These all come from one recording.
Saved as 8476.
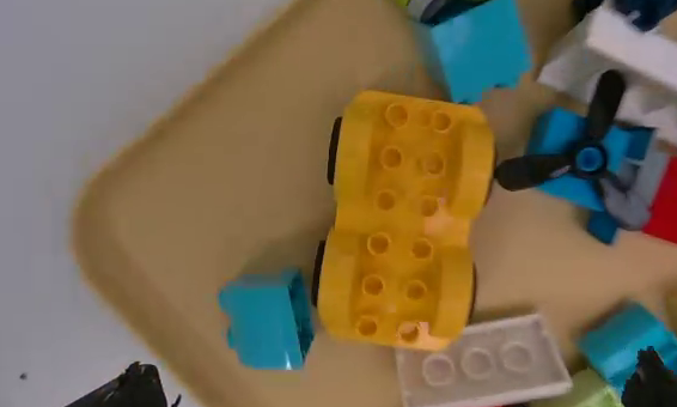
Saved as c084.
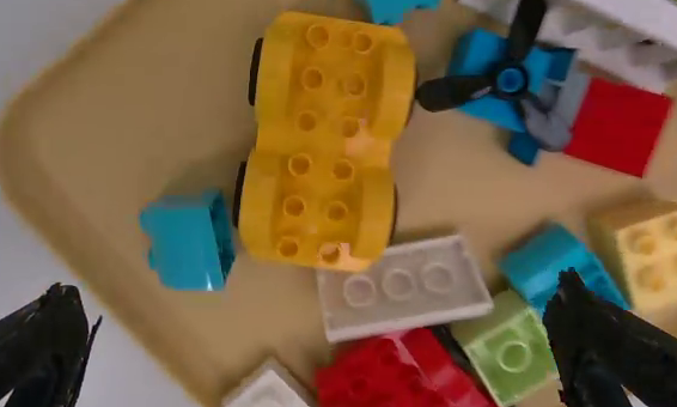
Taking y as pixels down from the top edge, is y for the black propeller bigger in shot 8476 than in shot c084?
Yes.
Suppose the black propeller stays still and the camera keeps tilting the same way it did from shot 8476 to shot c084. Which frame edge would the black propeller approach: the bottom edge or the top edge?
The top edge.
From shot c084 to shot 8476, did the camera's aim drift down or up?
Up.
